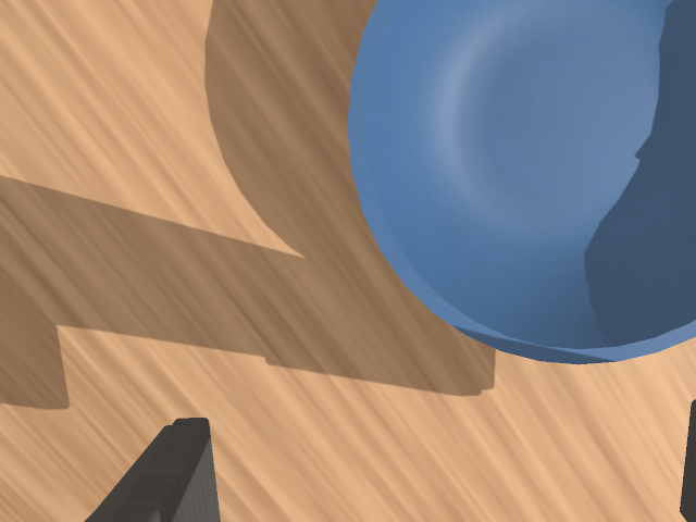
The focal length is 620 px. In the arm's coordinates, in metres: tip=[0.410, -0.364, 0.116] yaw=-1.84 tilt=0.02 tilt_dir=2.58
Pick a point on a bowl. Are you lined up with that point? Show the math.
Bowl: pixel (597, 160)
Where the gripper would land: (438, 381)
Offset right in the picture ~ 0.031 m
Offset up in the picture ~ 0.049 m
Picture right, in the arm's axes = (cos(yaw), sin(yaw)) = (cos(-1.84), sin(-1.84)) = (-0.266, -0.964)
Picture up, in the arm's axes = (-sin(yaw), cos(yaw)) = (0.964, -0.266)
Move = offset right * picture right + offset up * picture up = 0.031 * (-0.266, -0.964) + 0.049 * (0.964, -0.266) = (0.039, -0.043) m
Goal = tip + move = (0.410, -0.364) + (0.039, -0.043) = (0.449, -0.407) m
Length of the move = sqrt(0.039**2 + (-0.043)**2) = 0.058 m
Lined up (within 0.02 m)? 0.058 >= 0.02, so no
